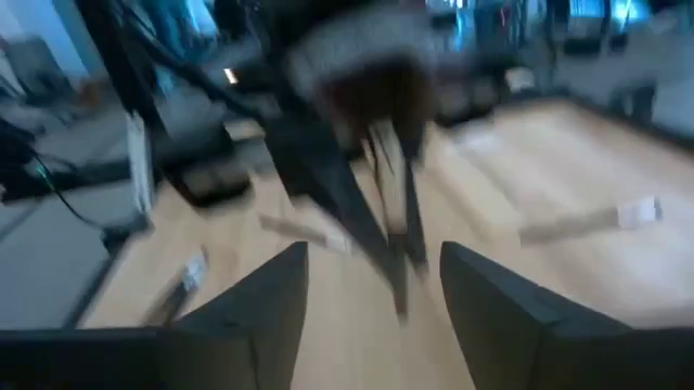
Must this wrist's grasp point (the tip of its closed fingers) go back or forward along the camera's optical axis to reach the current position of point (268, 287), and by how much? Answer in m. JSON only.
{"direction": "back", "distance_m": 0.037}

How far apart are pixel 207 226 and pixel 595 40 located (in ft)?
14.178

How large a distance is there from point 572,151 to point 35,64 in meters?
4.727

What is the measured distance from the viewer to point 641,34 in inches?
150.15

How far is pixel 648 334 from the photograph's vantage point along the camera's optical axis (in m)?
0.044

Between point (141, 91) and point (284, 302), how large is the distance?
0.576m

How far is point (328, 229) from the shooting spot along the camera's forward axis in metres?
0.417

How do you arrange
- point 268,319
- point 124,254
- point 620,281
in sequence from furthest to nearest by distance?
point 124,254
point 620,281
point 268,319

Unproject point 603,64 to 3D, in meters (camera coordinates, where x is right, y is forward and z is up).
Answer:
(2.422, 3.245, 1.241)

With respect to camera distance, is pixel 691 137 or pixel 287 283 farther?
pixel 691 137

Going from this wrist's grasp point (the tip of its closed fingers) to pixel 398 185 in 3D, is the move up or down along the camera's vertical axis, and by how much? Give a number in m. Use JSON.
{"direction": "up", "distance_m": 0.024}

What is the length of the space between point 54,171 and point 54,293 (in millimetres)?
328

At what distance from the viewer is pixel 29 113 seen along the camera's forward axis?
359.5 centimetres

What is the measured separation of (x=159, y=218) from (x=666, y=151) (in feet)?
2.266

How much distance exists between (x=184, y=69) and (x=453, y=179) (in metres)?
0.434

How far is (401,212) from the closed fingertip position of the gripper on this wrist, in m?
0.042

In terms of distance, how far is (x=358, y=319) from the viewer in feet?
0.996

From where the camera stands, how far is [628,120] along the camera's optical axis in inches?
20.63

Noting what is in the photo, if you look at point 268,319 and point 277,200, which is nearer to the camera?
point 268,319

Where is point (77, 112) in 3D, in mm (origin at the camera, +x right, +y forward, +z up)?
(-2924, 3826, 938)

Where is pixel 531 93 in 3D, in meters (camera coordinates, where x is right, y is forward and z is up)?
(0.353, 0.656, 0.195)

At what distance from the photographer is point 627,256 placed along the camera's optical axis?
32.0 centimetres

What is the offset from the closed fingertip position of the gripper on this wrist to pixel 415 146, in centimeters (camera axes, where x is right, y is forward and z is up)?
(2.6, 6.9, 4.4)

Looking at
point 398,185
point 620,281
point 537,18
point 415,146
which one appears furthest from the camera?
point 537,18

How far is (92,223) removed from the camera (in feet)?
1.658

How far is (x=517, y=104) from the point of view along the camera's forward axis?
0.644 metres
